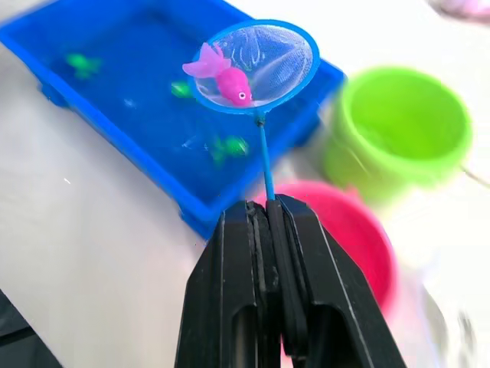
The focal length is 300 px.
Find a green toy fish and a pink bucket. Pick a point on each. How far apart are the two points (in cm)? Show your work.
Green toy fish: at (86, 67), depth: about 33.4 cm
Pink bucket: at (344, 216), depth: about 23.1 cm
Difference in the image plane: about 30.0 cm
Depth difference = 33.4 - 23.1 = 10.3 cm
Total distance = sqrt(difference in the image plane^2 + depth difference^2) = sqrt(30.0^2 + 10.3^2) = 31.7 cm
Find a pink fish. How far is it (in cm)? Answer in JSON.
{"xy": [211, 65], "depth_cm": 18.5}
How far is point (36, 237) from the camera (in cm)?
27.3
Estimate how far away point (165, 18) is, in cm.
38.9
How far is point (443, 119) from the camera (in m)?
0.270
